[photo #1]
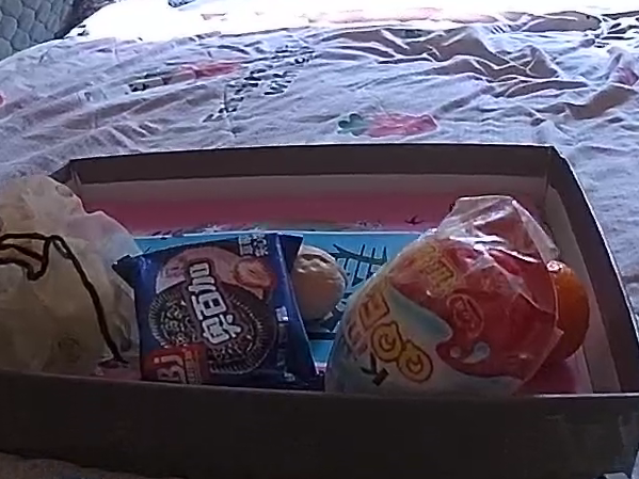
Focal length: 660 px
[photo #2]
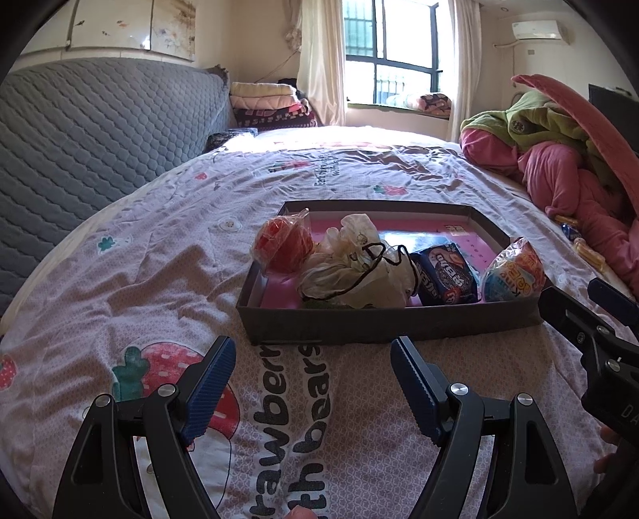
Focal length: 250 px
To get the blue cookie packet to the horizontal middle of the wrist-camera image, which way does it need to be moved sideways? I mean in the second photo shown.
Left.
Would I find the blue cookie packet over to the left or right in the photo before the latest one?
Left.
